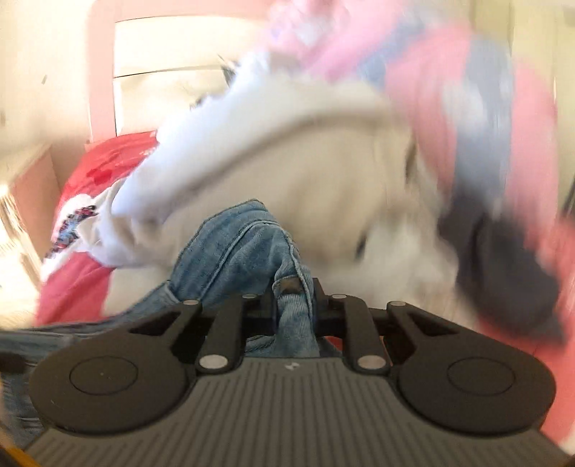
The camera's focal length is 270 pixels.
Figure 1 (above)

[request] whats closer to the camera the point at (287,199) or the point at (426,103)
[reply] The point at (287,199)
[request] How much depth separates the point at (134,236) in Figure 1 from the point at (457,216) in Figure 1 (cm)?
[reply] 10.7 cm
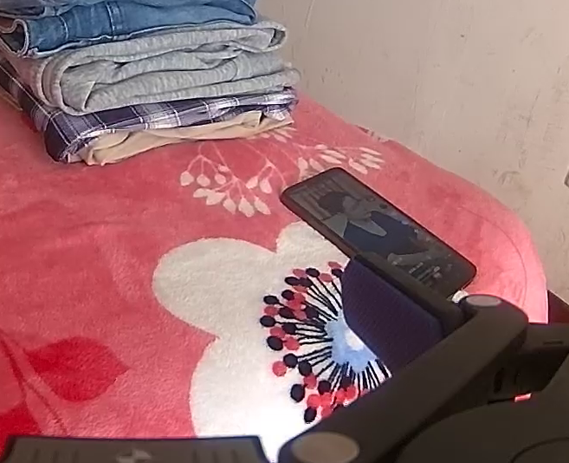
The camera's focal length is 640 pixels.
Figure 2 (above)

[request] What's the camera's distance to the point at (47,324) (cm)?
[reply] 36.1 cm
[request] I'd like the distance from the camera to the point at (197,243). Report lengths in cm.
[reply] 45.9 cm
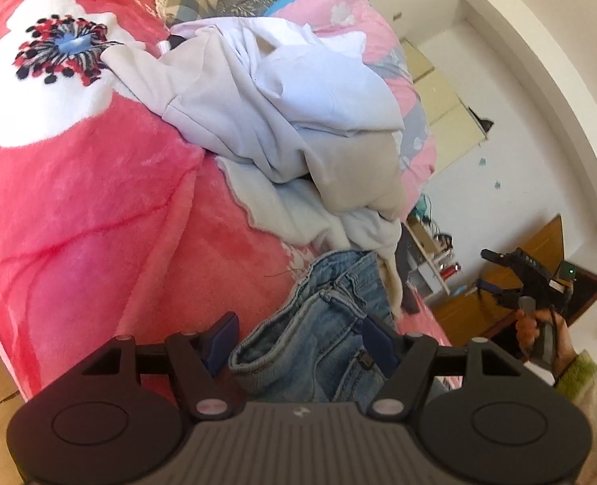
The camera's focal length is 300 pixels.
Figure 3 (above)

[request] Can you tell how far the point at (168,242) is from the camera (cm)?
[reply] 13.9 cm
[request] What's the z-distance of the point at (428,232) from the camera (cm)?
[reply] 232.8 cm
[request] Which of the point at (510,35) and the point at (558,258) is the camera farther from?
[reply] The point at (558,258)
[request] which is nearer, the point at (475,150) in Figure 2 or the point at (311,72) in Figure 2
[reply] The point at (475,150) in Figure 2
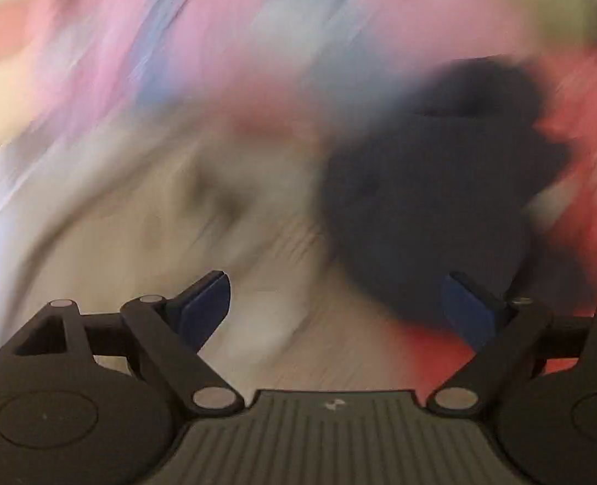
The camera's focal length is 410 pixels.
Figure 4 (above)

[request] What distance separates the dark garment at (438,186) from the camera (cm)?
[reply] 39.6 cm
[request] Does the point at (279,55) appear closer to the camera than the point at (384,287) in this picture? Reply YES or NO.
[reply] NO
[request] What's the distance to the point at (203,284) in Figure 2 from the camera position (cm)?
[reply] 42.5 cm
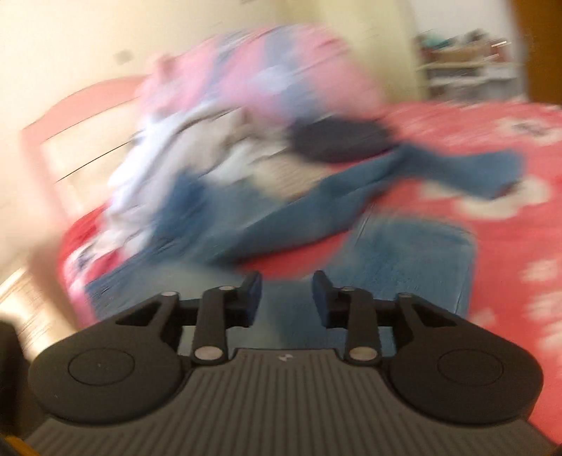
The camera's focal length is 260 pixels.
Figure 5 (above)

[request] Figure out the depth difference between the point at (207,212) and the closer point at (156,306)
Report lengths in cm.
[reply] 40.1 cm
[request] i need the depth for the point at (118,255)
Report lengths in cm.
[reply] 48.8 cm
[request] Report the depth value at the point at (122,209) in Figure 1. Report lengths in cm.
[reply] 29.2 cm
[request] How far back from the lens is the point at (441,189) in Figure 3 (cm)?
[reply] 252.1 cm
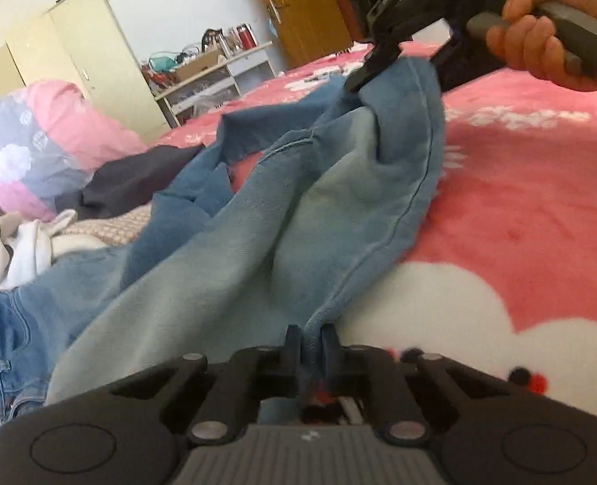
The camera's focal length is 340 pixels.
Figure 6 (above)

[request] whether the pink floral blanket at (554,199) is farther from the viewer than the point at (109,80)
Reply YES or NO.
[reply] NO
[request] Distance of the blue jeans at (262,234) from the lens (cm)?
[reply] 19.5 cm
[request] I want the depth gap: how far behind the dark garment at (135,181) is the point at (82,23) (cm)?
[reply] 93.5 cm
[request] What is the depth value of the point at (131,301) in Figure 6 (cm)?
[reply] 15.5 cm
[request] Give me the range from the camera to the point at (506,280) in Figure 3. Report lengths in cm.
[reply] 223.9 cm
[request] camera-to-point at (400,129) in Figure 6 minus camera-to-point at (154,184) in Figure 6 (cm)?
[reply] -33.4 cm
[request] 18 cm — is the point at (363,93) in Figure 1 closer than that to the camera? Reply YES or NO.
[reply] NO
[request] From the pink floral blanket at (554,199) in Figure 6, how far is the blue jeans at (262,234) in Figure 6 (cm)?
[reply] 20.4 cm
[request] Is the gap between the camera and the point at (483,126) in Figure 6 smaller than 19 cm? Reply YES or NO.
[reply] NO
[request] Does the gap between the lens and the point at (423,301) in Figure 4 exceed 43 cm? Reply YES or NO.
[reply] NO
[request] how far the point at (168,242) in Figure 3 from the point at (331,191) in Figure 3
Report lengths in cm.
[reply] 22.9 cm
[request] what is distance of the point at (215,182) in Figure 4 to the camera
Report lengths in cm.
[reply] 45.3 cm
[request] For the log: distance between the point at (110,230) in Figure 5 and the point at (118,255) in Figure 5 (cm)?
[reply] 8.6 cm
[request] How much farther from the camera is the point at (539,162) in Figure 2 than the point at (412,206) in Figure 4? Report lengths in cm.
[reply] 86.6 cm
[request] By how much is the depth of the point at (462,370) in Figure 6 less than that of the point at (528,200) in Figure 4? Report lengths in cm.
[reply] 29.2 cm
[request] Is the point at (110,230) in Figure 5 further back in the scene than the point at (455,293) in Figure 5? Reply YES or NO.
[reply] YES
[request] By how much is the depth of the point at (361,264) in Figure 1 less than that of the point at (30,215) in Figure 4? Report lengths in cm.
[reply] 7.9 cm
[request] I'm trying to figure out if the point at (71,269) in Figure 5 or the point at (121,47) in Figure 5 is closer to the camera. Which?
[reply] The point at (71,269) in Figure 5
